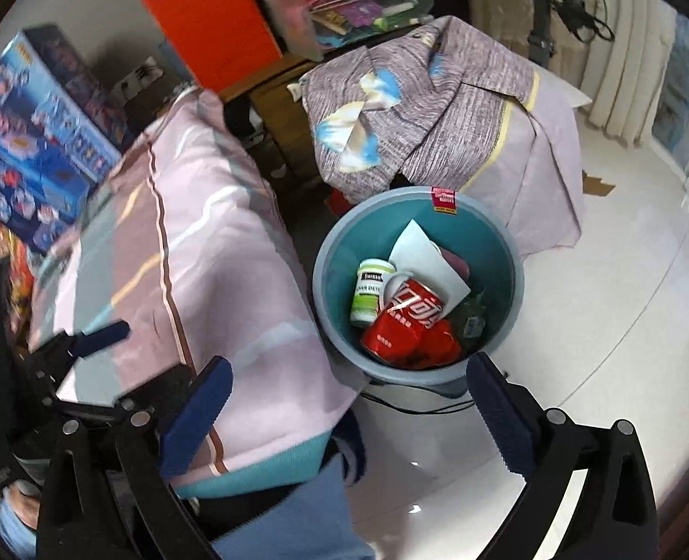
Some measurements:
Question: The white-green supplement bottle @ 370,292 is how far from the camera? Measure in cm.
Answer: It's roughly 37.3 cm from the lens.

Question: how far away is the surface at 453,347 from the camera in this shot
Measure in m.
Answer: I'd estimate 0.288 m.

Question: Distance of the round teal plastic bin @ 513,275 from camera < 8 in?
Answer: nope

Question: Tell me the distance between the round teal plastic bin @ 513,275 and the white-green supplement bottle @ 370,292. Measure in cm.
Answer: That's roughly 18.0 cm.

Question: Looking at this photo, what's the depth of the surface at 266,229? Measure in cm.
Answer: Depth: 30.9 cm.

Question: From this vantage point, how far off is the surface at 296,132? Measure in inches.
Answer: Depth: 25.2 in.

